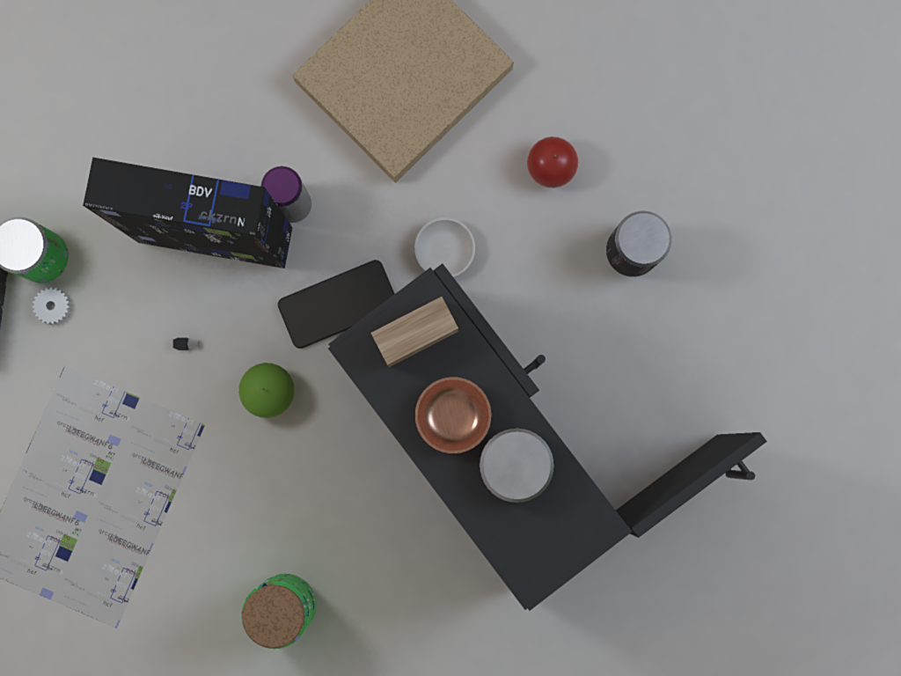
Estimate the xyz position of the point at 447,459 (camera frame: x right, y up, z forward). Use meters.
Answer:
(-0.004, -0.142, 1.589)

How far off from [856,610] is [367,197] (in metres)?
0.872

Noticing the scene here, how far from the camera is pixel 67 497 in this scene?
183.9 cm

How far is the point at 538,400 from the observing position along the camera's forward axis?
1852 millimetres

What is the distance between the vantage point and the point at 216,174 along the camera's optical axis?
6.155 ft

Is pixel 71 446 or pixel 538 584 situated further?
pixel 71 446

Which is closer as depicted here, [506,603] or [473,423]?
[473,423]

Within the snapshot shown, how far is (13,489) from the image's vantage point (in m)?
1.839

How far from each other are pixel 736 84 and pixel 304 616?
0.933 meters

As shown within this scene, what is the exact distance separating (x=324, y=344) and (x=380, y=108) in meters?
0.331

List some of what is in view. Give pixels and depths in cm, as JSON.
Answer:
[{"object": "plug", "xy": [185, 343], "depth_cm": 184.4}, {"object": "box", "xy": [189, 212], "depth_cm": 157.9}]

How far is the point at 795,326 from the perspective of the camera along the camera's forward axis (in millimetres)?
1861

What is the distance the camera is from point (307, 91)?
73.24 inches

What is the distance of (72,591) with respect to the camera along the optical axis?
1828 millimetres

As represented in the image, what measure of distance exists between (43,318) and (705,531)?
3.103 feet

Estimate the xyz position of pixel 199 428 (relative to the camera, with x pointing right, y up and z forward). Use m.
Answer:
(-0.343, -0.123, 1.847)

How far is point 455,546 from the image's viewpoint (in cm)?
183.5

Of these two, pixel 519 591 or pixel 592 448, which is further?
pixel 592 448
